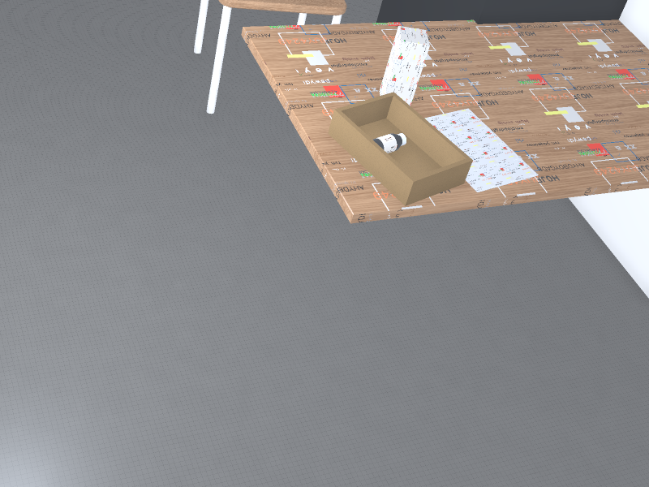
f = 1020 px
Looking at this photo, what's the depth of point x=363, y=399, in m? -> Approx. 2.81 m.
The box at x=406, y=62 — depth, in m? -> Approx. 2.60 m.
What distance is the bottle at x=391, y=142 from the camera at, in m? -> Approx. 2.51 m.
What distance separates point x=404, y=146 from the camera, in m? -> Approx. 2.58 m.
